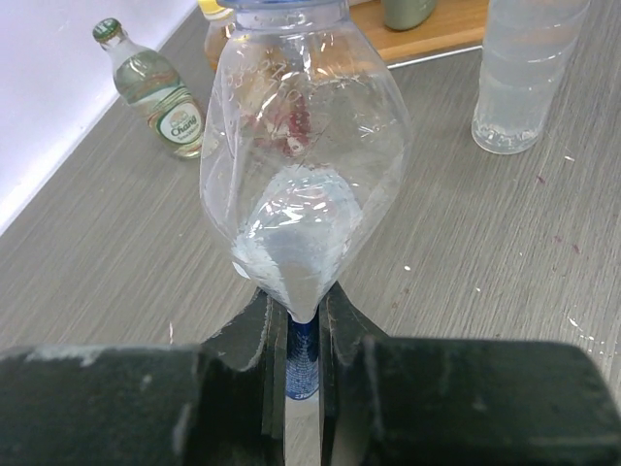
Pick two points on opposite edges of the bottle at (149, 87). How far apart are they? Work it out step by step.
True size ≈ 6.0 cm
Opposite edges: (130, 105), (172, 67)
Size in the image = √((172 − 130)² + (105 − 67)²) = 57 px
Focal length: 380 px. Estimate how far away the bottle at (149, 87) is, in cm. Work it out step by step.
Distance = focal length × true size ÷ size in the image = 380 × 6.0 ÷ 57 = 40.0 cm
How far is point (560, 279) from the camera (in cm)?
31.0
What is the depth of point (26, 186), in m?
0.544
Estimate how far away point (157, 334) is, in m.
0.382
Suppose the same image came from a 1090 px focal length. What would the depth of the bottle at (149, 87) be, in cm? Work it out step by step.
Distance = focal length × true size ÷ size in the image = 1090 × 6.0 ÷ 57 = 114.7 cm
